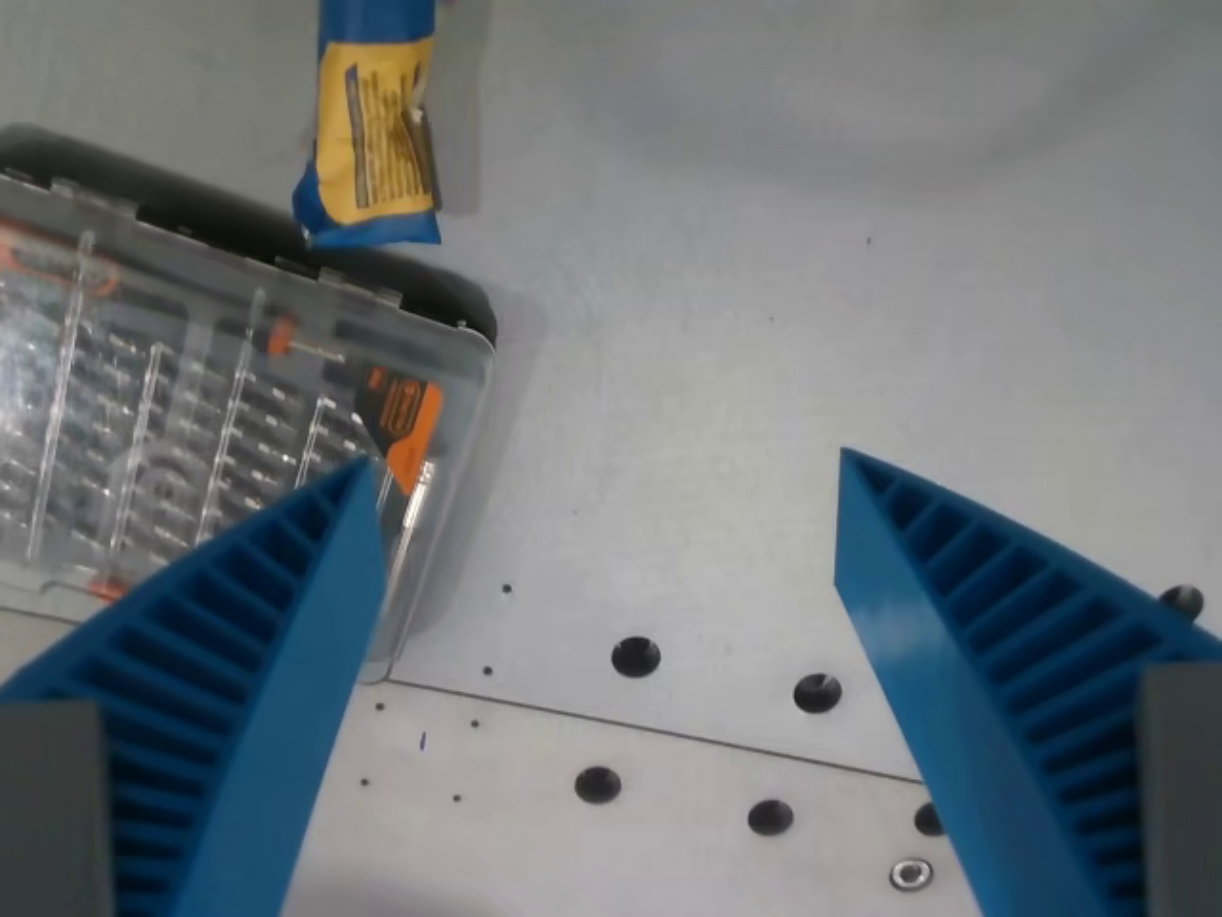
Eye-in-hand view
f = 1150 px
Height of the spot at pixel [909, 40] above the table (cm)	0.0
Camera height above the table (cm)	35.8
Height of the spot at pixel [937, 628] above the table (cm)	25.9
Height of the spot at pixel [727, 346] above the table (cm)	0.0
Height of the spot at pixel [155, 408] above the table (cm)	2.1
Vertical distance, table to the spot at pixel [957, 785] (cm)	26.6
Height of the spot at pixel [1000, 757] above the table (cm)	27.5
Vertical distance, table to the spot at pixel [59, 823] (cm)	29.0
